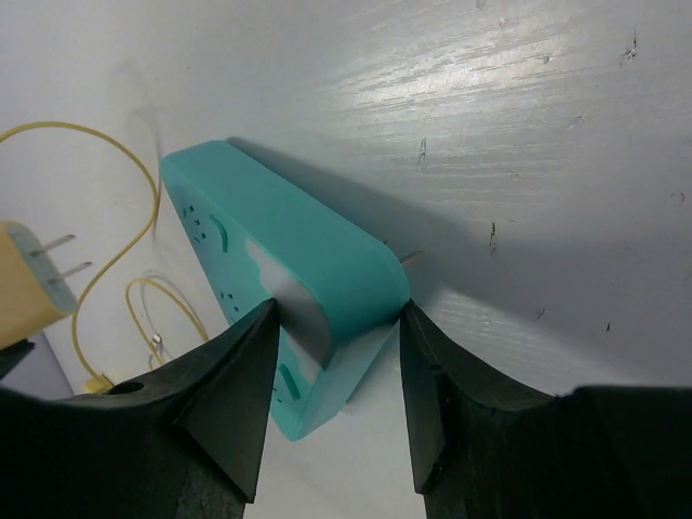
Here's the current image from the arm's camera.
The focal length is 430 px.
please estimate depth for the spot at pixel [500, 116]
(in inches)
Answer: 4.8 in
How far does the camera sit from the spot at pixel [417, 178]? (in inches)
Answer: 5.7 in
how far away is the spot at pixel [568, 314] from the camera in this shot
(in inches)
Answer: 5.1 in
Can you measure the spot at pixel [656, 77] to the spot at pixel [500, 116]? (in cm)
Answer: 3.7 cm
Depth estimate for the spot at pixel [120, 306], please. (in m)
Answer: 0.400 m
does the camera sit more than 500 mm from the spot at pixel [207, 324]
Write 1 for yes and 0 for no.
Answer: 0
